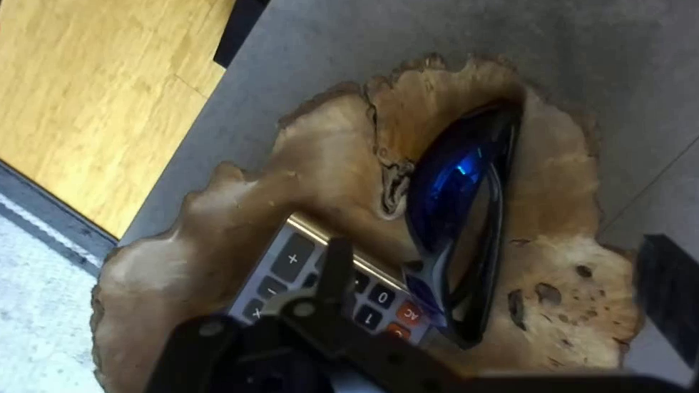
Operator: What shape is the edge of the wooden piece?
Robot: Its edge is irregular and wavy, like a natural slab of wood.
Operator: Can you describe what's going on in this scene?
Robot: A pair of dark sunglasses with shiny blue lenses and a calculator rest on a rough-edged wooden piece, which sits on a grey surface. Black gripper parts reach in from the bottom and right and partly cover the calculator. A yellowish wooden floor shows in the upper left corner.
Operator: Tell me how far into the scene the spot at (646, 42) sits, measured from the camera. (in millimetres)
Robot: roughly 258 mm
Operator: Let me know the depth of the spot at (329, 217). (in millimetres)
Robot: roughly 298 mm
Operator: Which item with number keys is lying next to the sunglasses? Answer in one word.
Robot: Calculator
